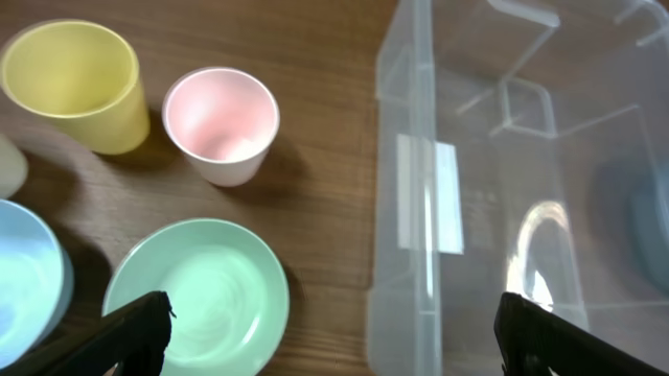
I'm the arm. In my wrist camera, how far is the yellow cup @ (70, 79) above or below where I'm pointing? Answer: 3.4 centimetres up
camera to the pink cup @ (220, 108) distance pls Answer: 28.3 centimetres
how far is the light blue bowl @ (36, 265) away from the gripper tips Answer: 27.1 centimetres
how much further forward from the fingertips to the yellow cup @ (70, 79) Answer: 20.0 centimetres
Tell me whether the pink cup @ (220, 108) is left or right of the end effector. Answer: Left
